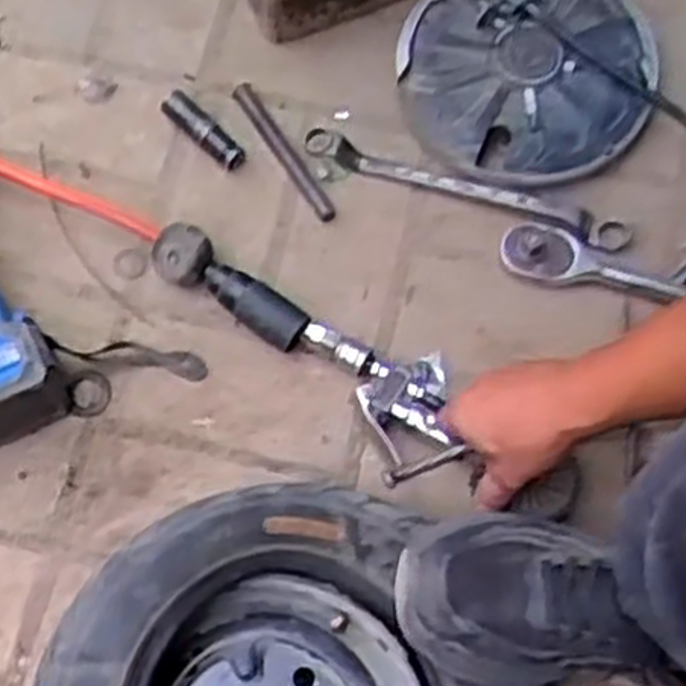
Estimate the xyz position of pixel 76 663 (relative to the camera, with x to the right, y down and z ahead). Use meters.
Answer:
(-0.163, 0.196, 0.656)

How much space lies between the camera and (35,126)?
0.92m

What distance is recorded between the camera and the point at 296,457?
31.98 inches

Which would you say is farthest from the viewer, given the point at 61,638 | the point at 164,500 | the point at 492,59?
the point at 492,59

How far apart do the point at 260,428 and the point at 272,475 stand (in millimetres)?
37

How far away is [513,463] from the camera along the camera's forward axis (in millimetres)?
690

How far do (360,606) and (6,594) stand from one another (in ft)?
0.86

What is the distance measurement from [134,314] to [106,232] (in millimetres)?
72

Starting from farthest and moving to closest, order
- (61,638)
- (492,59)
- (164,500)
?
1. (492,59)
2. (164,500)
3. (61,638)

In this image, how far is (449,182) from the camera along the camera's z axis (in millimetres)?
879

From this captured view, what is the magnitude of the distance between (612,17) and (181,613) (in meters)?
0.57

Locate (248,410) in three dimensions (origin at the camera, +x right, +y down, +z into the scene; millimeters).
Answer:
(-72, 51, 823)

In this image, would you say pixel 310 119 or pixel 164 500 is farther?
pixel 310 119

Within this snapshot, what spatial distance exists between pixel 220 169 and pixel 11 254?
0.18 meters

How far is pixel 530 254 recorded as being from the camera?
84.1cm

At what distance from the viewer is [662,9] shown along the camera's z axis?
2.996ft

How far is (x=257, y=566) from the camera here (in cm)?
70.1

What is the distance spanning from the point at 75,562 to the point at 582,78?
535 millimetres

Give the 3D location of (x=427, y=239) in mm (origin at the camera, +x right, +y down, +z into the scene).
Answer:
(67, -82, 880)

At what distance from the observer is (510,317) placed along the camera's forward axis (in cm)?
84.7

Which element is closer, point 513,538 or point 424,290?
point 513,538

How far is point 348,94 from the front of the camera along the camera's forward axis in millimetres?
916

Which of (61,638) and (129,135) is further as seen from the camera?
(129,135)
